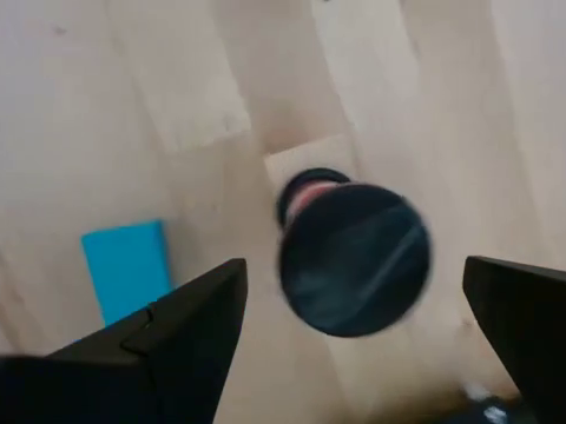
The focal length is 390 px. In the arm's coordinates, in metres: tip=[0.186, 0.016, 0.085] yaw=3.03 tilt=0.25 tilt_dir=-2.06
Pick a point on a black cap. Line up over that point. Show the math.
Black cap: pixel (353, 259)
Where the gripper would land: (362, 275)
Offset right in the picture ≈ -0.003 m
Offset up in the picture ≈ 0.005 m
Picture right, in the arm's axes = (cos(yaw), sin(yaw)) = (cos(3.03), sin(3.03)) = (-0.994, 0.111)
Picture up, in the arm's axes = (-sin(yaw), cos(yaw)) = (-0.111, -0.994)
Move = offset right · picture right + offset up · picture up = -0.003 · (-0.994, 0.111) + 0.005 · (-0.111, -0.994) = (0.002, -0.005) m
New position = tip + move = (0.186, 0.016) + (0.002, -0.005) = (0.188, 0.011) m
Length of the move = √(0.002² + (-0.005)²) = 0.005 m
Lined up before the move (within 0.02 m)? 0.005 < 0.02, so yes
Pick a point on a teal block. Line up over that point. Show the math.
Teal block: pixel (126, 270)
Where the gripper would land: (362, 275)
Offset right in the picture ≈ -0.099 m
Offset up in the picture ≈ -0.020 m
Picture right, in the arm's axes = (cos(yaw), sin(yaw)) = (cos(3.03), sin(3.03)) = (-0.994, 0.111)
Picture up, in the arm's axes = (-sin(yaw), cos(yaw)) = (-0.111, -0.994)
Move = offset right · picture right + offset up · picture up = -0.099 · (-0.994, 0.111) + (-0.020) · (-0.111, -0.994) = (0.101, 0.009) m
New position = tip + move = (0.186, 0.016) + (0.101, 0.009) = (0.287, 0.025) m
Length of the move = √(0.101² + 0.009²) = 0.101 m
Lined up before the move (within 0.02 m)? 0.101 ≥ 0.02, so no
